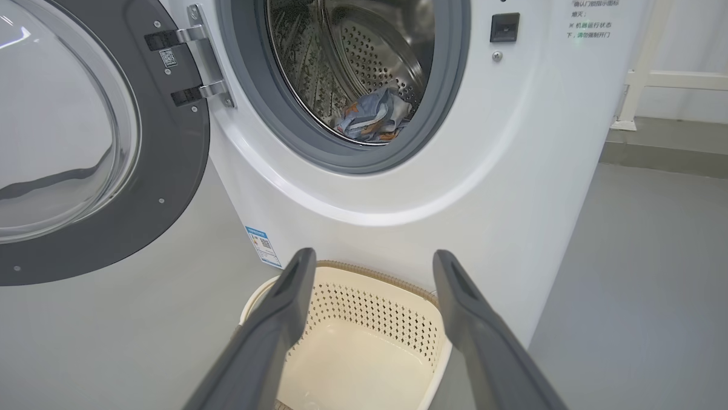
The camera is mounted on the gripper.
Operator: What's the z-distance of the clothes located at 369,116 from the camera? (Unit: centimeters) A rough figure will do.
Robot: 50cm
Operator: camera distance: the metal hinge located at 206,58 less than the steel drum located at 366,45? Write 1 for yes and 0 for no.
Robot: 1
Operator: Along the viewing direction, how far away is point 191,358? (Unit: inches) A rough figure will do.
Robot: 20in
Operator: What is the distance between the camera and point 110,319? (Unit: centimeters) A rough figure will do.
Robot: 61cm
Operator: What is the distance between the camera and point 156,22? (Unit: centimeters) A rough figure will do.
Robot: 37cm
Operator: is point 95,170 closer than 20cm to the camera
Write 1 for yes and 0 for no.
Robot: 0
